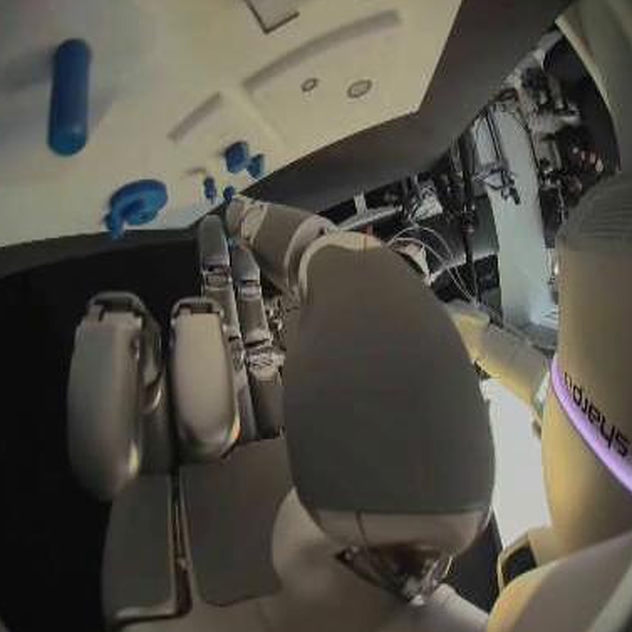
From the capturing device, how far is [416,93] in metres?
0.189

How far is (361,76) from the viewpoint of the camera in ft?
0.466

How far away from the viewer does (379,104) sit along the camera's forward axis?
0.647 feet

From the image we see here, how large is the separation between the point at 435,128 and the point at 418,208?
114.8cm

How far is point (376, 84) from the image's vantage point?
0.524ft

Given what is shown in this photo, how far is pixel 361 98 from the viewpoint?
0.174 m

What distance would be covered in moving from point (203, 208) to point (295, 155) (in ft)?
0.501

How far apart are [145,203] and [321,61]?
18.9 cm

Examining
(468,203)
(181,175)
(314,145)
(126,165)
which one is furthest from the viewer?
(468,203)

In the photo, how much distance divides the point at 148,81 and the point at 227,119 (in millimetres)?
72

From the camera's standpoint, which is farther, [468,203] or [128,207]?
[468,203]

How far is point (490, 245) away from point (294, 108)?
1.652 metres

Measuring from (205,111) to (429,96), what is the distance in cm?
25.1

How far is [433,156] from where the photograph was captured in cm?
47.2

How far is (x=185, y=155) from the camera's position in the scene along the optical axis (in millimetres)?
156

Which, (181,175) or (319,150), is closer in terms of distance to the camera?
(181,175)

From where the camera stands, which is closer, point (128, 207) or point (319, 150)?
point (128, 207)

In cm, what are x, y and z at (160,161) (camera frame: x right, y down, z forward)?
(-13.3, -10.7, 14.6)

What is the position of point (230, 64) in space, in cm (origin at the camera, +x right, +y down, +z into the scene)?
(-4.9, -12.2, 9.6)

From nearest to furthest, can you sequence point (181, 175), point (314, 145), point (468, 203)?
point (181, 175) → point (314, 145) → point (468, 203)

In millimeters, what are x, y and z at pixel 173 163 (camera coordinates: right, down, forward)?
(-127, -111, 158)

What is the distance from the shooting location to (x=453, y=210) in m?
0.592

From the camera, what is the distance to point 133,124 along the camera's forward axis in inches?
3.75
